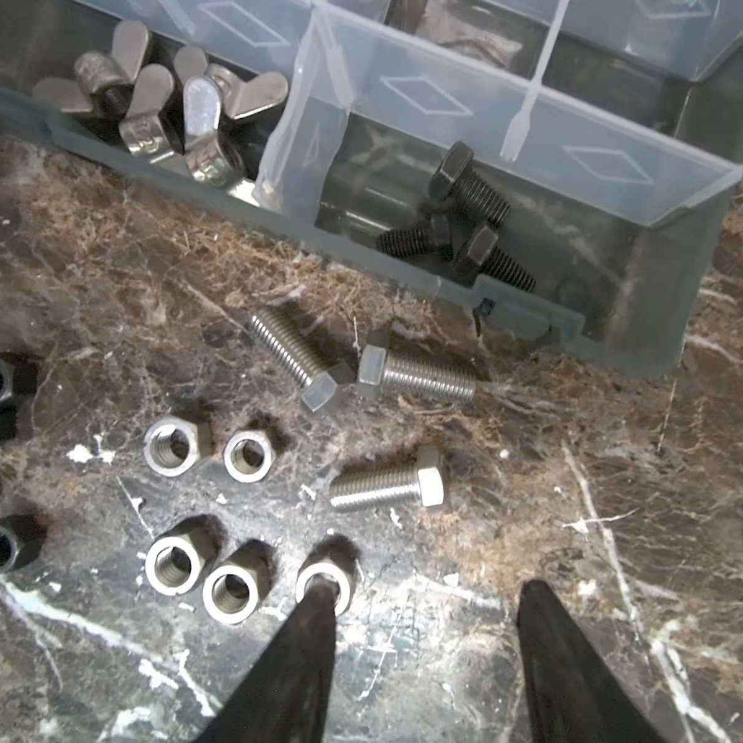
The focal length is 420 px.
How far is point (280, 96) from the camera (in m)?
0.176
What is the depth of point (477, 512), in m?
0.191
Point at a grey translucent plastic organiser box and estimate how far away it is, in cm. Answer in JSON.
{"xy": [695, 65], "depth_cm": 18.0}
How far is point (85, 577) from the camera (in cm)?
19.1
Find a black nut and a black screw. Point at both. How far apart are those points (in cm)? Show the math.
Black nut: pixel (9, 540), depth: about 17.9 cm
Black screw: pixel (455, 181), depth: about 17.0 cm
Difference in the image plane: about 23.6 cm
Depth difference = 17.9 - 17.0 = 0.9 cm
Total distance = sqrt(difference in the image plane^2 + depth difference^2) = sqrt(23.6^2 + 0.9^2) = 23.6 cm
